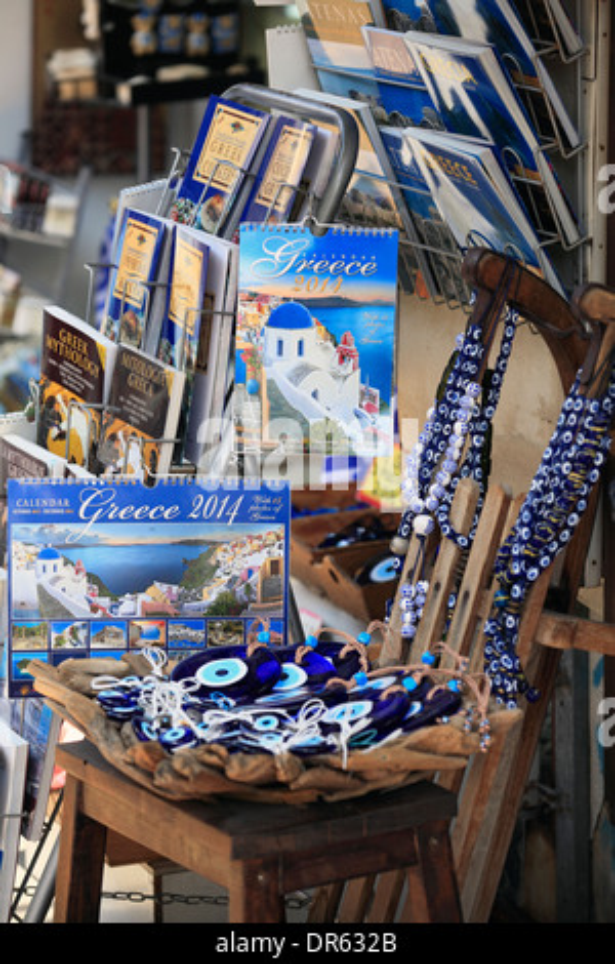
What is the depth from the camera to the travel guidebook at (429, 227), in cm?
266.2
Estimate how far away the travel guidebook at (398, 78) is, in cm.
255.9
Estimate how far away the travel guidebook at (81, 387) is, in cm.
261.7
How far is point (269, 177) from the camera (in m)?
2.44
